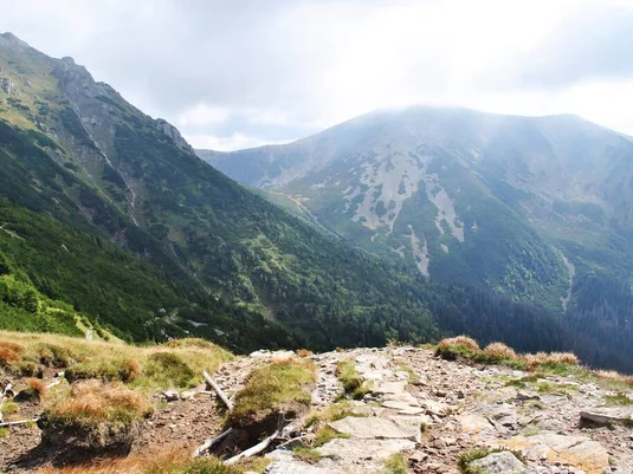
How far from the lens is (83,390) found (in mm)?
13629

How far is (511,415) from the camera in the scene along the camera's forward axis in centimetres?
1293

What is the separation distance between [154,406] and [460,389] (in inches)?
458

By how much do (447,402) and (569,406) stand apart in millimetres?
3856

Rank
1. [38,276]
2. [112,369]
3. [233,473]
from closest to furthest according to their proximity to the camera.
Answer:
[233,473], [112,369], [38,276]

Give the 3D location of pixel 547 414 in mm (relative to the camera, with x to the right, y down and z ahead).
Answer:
(7109, 5471, 12787)

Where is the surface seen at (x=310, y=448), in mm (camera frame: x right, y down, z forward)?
(-138, 5186, 10300)

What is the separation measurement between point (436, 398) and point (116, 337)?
53.5m

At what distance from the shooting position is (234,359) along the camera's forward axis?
87.7 ft

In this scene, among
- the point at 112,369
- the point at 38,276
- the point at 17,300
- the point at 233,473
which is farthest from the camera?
the point at 38,276

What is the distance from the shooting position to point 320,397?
15.6 metres

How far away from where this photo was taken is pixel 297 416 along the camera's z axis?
43.3 feet

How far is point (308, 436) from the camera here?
11005 mm

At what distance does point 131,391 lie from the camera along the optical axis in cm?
1426

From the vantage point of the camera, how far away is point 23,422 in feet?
45.3

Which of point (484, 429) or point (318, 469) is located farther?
point (484, 429)

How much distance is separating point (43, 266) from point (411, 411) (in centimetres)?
7686

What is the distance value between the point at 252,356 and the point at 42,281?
170ft

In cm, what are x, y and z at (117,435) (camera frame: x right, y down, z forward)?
(-564, 566, 1211)

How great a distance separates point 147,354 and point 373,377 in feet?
39.4

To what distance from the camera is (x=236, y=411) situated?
44.3 feet

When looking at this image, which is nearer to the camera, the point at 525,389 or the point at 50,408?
the point at 50,408

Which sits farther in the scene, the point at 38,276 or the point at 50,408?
the point at 38,276
